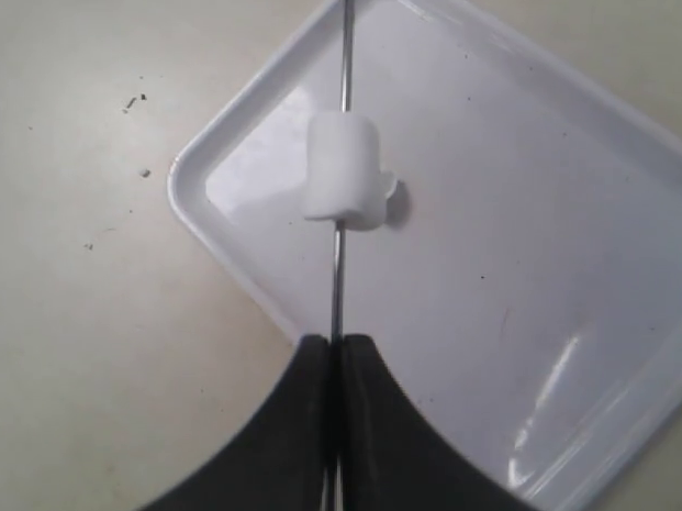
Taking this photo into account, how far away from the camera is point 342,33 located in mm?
303

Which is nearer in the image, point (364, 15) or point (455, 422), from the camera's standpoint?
point (455, 422)

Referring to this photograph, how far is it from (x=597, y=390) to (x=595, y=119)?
0.128m

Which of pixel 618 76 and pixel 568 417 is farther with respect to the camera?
pixel 618 76

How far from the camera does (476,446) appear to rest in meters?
0.250

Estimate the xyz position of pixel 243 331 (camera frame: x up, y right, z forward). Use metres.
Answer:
(-0.040, -0.051, 0.285)

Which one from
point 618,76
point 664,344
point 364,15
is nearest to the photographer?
point 664,344

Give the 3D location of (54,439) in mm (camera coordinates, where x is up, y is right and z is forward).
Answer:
(-98, -153, 296)

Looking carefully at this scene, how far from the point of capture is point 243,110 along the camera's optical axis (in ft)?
0.996

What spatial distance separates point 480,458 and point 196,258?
0.574 ft

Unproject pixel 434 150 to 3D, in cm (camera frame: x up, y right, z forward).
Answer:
(5.5, 4.9, 28.0)

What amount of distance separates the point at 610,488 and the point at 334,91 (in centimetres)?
23.3

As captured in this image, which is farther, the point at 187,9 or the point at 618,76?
the point at 187,9

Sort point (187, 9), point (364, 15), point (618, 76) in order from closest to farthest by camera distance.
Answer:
point (618, 76), point (364, 15), point (187, 9)

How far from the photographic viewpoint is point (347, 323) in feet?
0.895

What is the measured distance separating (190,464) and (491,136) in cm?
22.4

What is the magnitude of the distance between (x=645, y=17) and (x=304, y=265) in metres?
0.215

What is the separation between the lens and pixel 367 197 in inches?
4.10

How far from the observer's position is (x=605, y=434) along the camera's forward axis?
0.238 metres

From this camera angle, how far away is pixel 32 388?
304 millimetres

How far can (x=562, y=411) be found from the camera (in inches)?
9.64

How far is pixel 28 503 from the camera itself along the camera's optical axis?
0.291 metres

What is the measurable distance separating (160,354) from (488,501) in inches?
10.08
